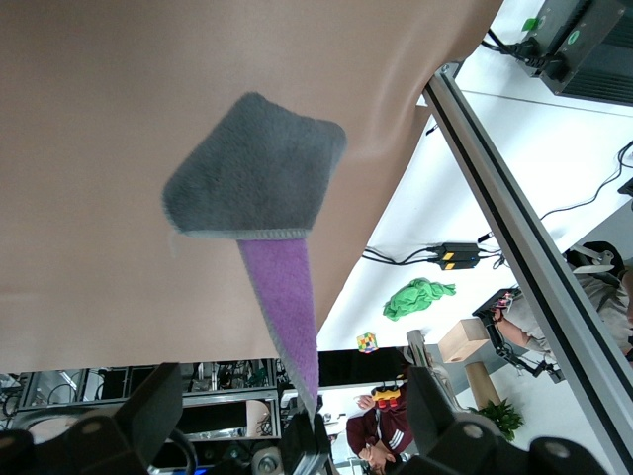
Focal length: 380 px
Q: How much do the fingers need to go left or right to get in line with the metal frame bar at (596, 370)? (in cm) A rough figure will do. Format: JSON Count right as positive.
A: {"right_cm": 25}
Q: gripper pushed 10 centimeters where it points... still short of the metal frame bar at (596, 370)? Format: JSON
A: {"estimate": true}
